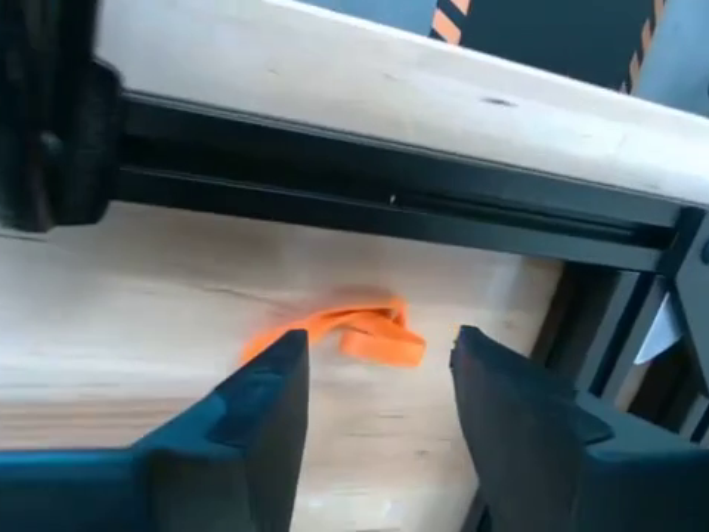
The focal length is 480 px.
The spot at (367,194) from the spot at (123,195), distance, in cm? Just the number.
5.0
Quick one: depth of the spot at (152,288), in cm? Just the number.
12.0
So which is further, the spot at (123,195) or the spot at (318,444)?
spot at (318,444)
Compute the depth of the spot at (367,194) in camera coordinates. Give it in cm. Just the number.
10.8
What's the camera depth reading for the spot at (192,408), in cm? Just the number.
6.6
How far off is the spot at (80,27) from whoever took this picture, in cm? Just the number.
6.9
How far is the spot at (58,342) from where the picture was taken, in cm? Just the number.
11.9
